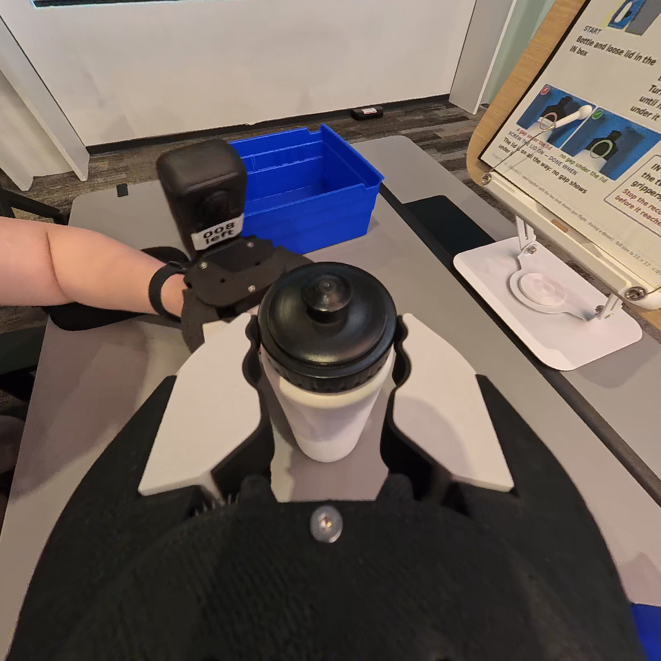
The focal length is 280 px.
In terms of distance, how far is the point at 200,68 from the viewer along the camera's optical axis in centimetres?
204.8

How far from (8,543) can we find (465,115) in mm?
3680

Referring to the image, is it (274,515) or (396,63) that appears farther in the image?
(396,63)

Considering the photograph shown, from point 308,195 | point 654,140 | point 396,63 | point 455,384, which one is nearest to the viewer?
point 455,384

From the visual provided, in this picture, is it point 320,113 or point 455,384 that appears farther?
point 320,113

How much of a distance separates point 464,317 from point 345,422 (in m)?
0.30

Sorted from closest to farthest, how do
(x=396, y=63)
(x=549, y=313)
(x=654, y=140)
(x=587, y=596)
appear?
(x=587, y=596), (x=654, y=140), (x=549, y=313), (x=396, y=63)

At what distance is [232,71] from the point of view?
2.13m

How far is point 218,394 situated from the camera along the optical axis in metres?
0.08

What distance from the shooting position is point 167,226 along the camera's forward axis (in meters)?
0.51

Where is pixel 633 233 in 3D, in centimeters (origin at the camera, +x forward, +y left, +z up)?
(23.6, -25.8, 8.2)

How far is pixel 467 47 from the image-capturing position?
8.344ft

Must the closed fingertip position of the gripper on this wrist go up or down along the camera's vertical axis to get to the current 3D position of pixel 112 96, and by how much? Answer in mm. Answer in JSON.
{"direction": "up", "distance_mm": 1668}

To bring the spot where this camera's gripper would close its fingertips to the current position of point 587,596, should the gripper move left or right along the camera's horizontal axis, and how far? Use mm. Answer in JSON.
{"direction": "right", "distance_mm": 43}

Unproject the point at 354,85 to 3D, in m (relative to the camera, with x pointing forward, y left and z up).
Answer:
(2.492, -0.218, 2.204)

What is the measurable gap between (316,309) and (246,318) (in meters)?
0.03

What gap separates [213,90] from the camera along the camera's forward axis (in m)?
2.17

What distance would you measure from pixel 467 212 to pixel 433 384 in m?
0.55

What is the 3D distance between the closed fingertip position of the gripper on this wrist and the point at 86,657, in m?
0.12

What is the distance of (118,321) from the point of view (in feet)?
1.26

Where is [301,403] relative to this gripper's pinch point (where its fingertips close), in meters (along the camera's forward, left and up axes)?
(-0.012, 0.013, -0.041)

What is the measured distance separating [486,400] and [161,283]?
13.05 inches

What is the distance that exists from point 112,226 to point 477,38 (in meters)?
3.49

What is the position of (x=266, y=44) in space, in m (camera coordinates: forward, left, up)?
(2.090, 0.479, 2.155)

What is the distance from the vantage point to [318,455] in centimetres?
23.2

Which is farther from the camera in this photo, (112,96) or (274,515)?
(112,96)

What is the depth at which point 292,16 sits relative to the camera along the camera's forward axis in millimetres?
2035
